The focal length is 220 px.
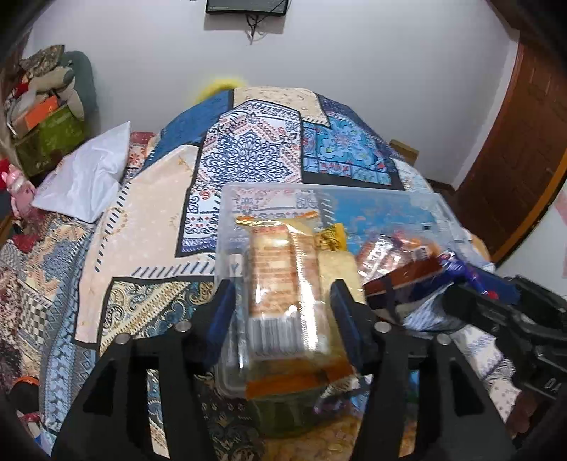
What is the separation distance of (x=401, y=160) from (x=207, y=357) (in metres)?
0.553

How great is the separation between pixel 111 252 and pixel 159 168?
0.467 ft

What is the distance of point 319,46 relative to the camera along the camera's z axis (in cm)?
85.1

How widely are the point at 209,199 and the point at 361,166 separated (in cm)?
29.1

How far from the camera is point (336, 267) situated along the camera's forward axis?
0.138 meters

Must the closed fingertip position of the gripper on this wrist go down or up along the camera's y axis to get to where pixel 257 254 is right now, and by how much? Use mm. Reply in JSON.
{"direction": "up", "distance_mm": 21}

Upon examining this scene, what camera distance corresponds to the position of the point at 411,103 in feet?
3.615

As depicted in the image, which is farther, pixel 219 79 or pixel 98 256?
pixel 219 79

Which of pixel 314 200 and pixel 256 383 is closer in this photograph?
pixel 256 383

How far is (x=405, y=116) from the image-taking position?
1.188 m

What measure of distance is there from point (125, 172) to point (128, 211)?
46.9 cm

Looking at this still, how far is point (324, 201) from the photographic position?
0.281m

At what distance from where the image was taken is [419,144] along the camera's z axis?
1362 millimetres

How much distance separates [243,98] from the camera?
15.35 inches

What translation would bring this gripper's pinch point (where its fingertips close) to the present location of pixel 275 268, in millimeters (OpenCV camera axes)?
(-4, -15, -22)

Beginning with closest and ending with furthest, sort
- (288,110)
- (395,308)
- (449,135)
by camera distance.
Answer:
(395,308) < (288,110) < (449,135)

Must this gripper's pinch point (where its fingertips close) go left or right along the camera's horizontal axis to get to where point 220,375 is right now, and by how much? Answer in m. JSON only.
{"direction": "left", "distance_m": 0.031}

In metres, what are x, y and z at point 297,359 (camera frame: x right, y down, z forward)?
(0.006, 0.059, 0.085)

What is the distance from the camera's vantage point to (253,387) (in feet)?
0.260

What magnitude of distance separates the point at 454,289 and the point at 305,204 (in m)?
0.206

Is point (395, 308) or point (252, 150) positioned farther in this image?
point (252, 150)

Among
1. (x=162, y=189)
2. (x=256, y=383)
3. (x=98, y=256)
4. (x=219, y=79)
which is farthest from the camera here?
(x=219, y=79)

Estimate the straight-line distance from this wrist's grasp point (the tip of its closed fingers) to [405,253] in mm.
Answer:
114

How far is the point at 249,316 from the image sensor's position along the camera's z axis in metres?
0.094

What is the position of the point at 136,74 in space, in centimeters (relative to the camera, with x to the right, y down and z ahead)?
(-84.1, -88.2, 78.9)

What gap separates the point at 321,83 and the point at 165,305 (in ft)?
4.212

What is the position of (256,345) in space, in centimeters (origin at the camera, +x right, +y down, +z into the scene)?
(-1.2, 5.1, 8.6)
